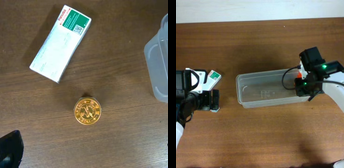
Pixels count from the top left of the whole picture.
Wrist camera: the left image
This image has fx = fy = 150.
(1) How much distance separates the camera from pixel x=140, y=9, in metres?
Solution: roughly 0.281 metres
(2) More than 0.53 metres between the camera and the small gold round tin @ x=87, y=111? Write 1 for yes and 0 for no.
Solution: 0
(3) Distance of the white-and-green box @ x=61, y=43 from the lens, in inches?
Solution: roughly 9.8 inches
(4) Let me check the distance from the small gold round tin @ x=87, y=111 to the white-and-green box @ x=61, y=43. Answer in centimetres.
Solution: roughly 11.7 centimetres
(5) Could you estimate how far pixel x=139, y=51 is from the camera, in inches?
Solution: roughly 10.8 inches
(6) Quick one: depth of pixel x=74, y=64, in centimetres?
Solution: roughly 27.6 centimetres
